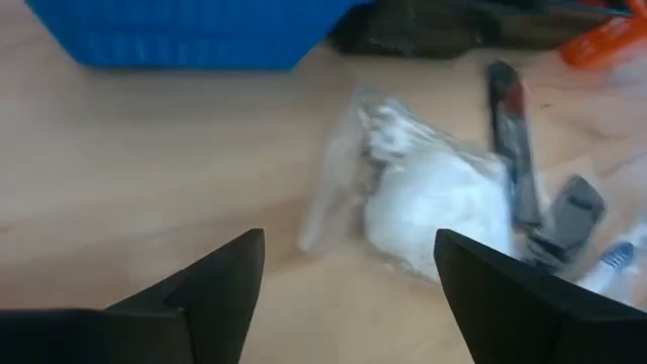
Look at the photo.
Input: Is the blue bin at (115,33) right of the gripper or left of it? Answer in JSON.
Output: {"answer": "left"}
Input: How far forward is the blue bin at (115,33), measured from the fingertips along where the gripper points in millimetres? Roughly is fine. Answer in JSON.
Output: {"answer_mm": 23}
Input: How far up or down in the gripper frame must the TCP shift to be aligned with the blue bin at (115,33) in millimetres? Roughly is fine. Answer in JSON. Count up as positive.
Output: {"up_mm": 66}
